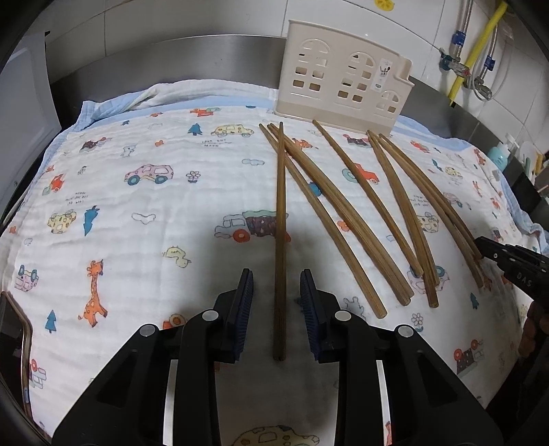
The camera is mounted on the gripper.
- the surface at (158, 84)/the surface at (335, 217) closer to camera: The surface at (335, 217).
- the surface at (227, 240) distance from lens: 0.143 metres.
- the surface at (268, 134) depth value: 0.233 metres.
